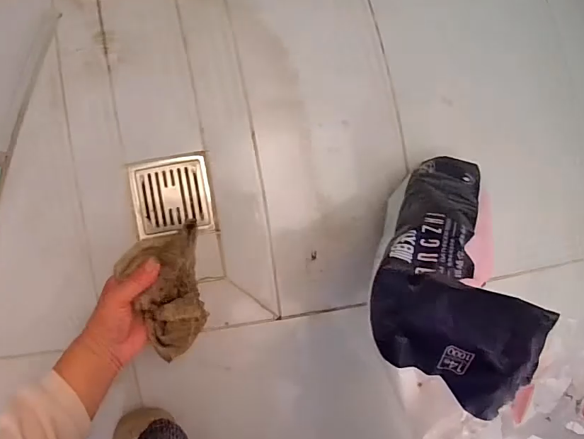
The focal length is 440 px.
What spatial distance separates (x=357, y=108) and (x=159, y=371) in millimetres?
422

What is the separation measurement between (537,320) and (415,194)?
0.759 feet

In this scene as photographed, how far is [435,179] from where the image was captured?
480mm

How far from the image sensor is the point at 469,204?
43.5 centimetres

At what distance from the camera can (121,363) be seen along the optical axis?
1.285 ft

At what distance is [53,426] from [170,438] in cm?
10.9

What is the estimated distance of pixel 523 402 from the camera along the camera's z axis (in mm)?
272

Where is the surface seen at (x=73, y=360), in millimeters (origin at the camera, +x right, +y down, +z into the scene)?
(-204, 132, 361)

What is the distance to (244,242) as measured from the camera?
530mm

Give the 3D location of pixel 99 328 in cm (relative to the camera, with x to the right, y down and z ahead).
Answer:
(-18.0, 10.2, 37.5)

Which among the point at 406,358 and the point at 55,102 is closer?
the point at 406,358

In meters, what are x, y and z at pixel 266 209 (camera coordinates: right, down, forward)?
(-0.030, -0.012, 0.533)

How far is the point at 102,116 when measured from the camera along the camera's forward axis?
1.612 feet

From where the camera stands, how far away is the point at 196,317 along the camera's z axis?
0.428 m

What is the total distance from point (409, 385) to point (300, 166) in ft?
1.038

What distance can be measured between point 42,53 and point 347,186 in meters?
0.418

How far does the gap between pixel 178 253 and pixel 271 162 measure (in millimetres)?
176

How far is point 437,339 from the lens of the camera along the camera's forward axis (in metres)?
0.273

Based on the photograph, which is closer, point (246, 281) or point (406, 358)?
point (406, 358)

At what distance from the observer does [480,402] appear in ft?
0.817
